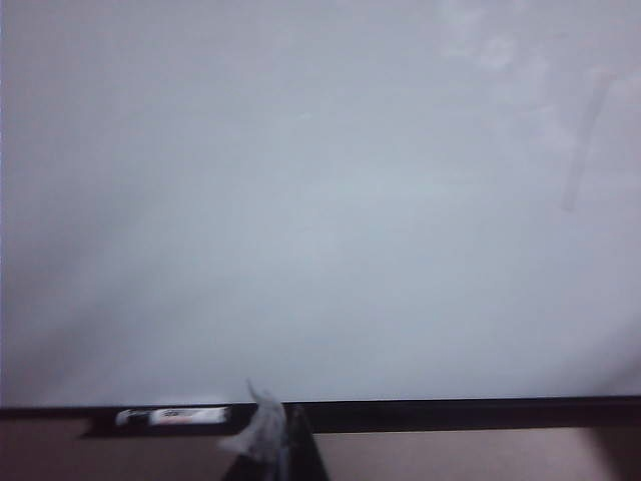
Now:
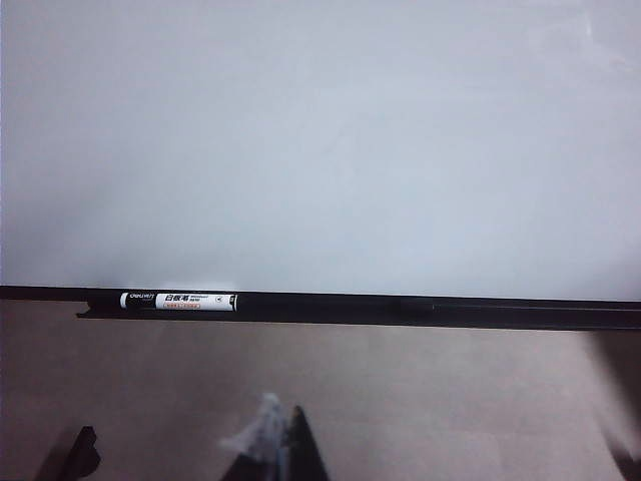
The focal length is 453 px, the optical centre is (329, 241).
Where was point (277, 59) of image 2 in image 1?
[261, 213]
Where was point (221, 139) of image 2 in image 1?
[213, 276]
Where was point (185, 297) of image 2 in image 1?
[178, 412]
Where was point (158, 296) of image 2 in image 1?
[154, 412]
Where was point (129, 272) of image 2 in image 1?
[127, 390]
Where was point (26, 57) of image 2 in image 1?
[42, 218]
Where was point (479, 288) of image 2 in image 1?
[449, 390]
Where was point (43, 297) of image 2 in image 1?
[47, 416]
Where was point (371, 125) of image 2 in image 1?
[342, 260]
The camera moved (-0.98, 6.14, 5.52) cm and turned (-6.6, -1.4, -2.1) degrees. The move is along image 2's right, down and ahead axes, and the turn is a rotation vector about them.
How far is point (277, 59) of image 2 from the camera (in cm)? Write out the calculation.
In image 1: (261, 213)
Lens distortion: small
Corrected for the turn = (261, 213) rotated by (6.6, 1.4, 2.1) degrees = (273, 158)
Shift in y = 158 - 59 = 99 px
Pixels from centre = 158 - 241 = -83 px
Depth = (focal length * move down - pixels from centre * move ahead) / shift = (453 * 6.14 - (-83) * 5.52) / 99 = (2781.42 - (-458.16)) / 99 = 3239.58 / 99 = 32.7 cm
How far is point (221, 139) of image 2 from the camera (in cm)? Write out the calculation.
In image 1: (213, 276)
Lens distortion: small
Corrected for the turn = (213, 276) rotated by (6.6, 1.4, 2.1) degrees = (225, 220)
Shift in y = 220 - 139 = 81 px
Pixels from centre = 220 - 241 = -21 px
Depth = (focal length * move down - pixels from centre * move ahead) / shift = (453 * 6.14 - (-21) * 5.52) / 81 = (2781.42 - (-115.92)) / 81 = 2897.34 / 81 = 35.8 cm
